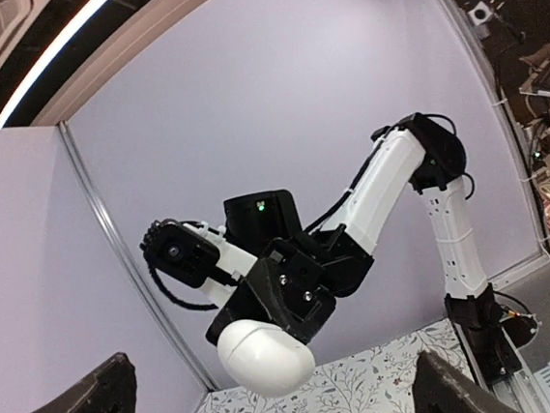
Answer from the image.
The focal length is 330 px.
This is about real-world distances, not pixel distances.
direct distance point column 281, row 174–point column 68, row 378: 677 mm
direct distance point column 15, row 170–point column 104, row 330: 476 mm
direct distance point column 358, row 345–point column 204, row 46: 836 mm
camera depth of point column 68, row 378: 559 mm
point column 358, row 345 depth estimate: 773 mm
